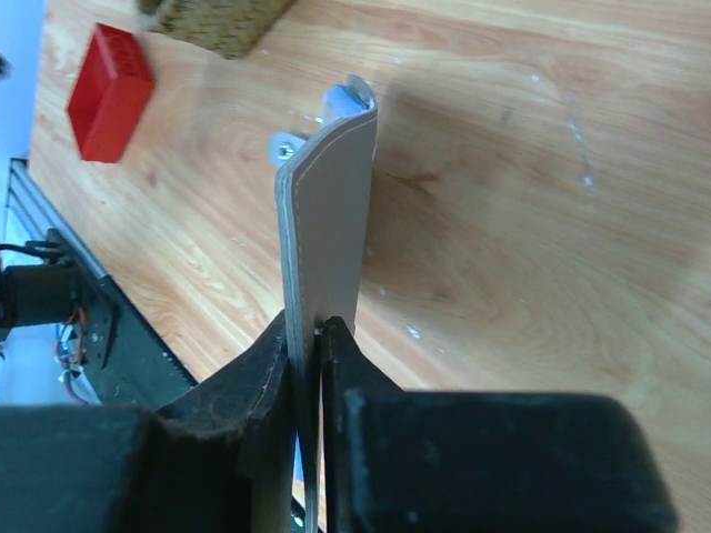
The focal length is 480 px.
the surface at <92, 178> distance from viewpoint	471mm
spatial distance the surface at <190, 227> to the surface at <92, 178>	197mm
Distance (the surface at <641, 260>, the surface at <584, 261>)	18mm
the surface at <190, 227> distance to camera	352mm
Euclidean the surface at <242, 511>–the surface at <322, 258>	68mm
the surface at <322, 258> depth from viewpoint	122mm
